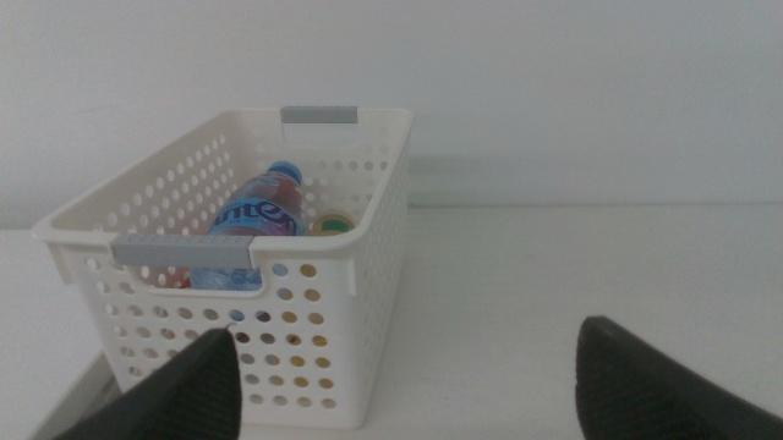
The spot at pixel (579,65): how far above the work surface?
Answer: 15.4 centimeters.
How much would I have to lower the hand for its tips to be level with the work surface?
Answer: 18.9 centimeters.
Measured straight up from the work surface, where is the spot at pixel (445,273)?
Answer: 0.0 centimeters.
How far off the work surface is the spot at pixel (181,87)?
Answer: 14.5 centimeters.
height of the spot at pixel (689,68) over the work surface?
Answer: 14.7 centimeters.
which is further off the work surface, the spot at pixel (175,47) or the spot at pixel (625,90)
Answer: The spot at pixel (175,47).
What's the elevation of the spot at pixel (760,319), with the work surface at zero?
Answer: 0.0 centimeters.
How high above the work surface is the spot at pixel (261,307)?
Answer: 10.6 centimeters.
